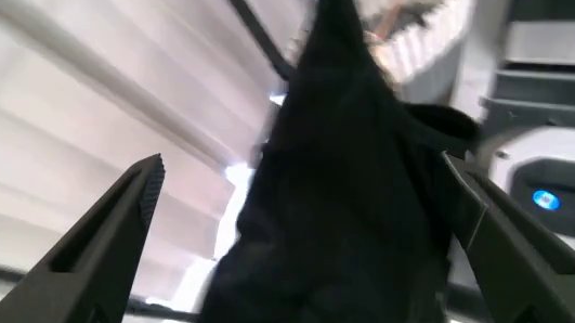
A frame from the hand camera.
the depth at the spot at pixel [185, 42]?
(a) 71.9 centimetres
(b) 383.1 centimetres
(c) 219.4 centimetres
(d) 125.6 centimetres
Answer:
d
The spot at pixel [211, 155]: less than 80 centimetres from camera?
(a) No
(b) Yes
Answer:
a
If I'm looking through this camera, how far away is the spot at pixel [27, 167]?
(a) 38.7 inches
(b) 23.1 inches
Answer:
a
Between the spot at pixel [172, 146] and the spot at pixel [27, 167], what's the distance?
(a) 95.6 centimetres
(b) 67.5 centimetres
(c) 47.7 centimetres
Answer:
c
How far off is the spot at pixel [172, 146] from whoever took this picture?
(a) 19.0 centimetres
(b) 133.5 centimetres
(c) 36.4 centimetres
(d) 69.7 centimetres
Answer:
b
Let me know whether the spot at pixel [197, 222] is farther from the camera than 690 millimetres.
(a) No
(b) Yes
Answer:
b
